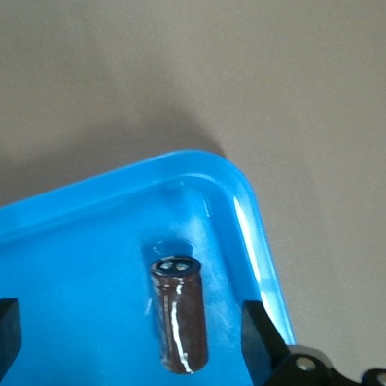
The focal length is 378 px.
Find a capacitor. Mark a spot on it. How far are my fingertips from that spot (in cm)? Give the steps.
Where the fingertips would meet: at (131, 320), depth ≈ 16.4 cm
Capacitor: at (179, 312), depth ≈ 21.0 cm
Forward = object depth − fingertip depth = 21.0 − 16.4 = 4.6 cm
Right of the fingertips ≈ 2.4 cm
Down from the fingertips ≈ 1.3 cm
Distance = √(forward² + right² + down²) = √(4.6² + 2.4² + 1.3²) = 5.3 cm
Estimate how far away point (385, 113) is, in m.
0.220
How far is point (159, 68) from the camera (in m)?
0.212
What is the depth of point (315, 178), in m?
0.226
